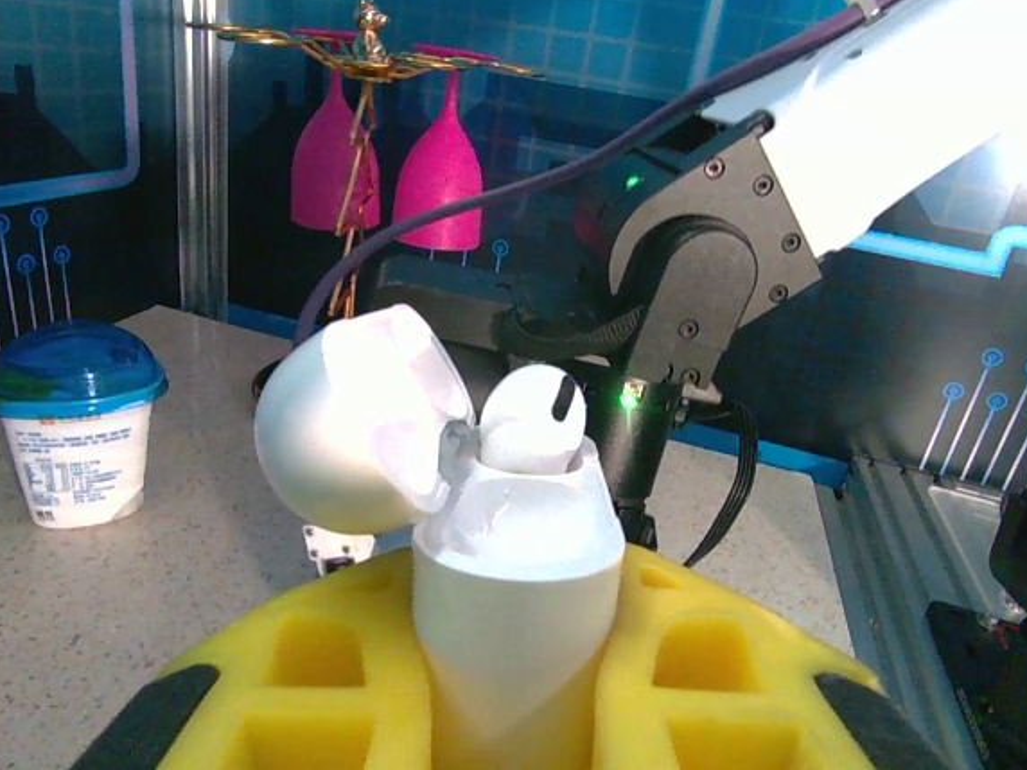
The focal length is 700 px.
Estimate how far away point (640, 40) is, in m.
0.616
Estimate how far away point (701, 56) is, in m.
0.607
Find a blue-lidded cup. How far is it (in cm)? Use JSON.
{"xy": [69, 388], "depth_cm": 40.0}
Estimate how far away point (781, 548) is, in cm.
52.6
